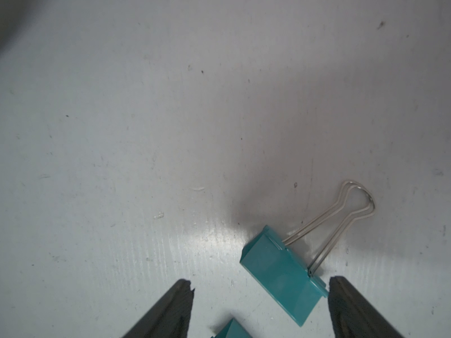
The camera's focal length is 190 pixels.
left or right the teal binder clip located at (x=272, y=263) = Right
